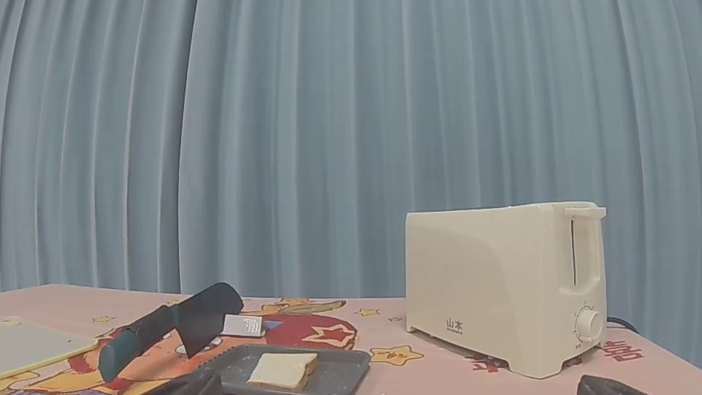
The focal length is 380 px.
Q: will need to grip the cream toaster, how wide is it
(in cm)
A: 15
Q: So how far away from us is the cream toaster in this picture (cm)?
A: 34
